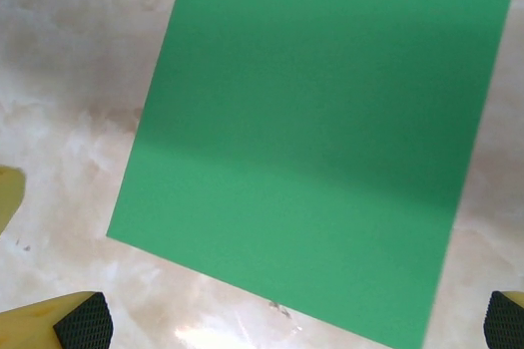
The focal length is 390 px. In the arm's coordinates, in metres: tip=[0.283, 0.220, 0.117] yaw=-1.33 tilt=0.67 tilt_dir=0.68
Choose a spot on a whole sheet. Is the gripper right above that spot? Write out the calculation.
Whole sheet: pixel (306, 139)
Where the gripper would land: (365, 263)
Gap right in the picture ≈ -0.030 m
Gap up in the picture ≈ 0.064 m
Picture right, in the arm's axes = (cos(yaw), sin(yaw)) = (cos(-1.33), sin(-1.33)) = (0.238, -0.971)
Picture up, in the arm's axes = (-sin(yaw), cos(yaw)) = (0.971, 0.238)
Move = gap right × picture right + gap up × picture up = -0.030 × (0.238, -0.971) + 0.064 × (0.971, 0.238) = (0.055, 0.044) m
Target = tip + move = (0.283, 0.220) + (0.055, 0.044) = (0.338, 0.264) m
Length of the move = √(0.055² + 0.044²) = 0.070 m
Lined up (within 0.02 m)? 0.070 ≥ 0.02, so no
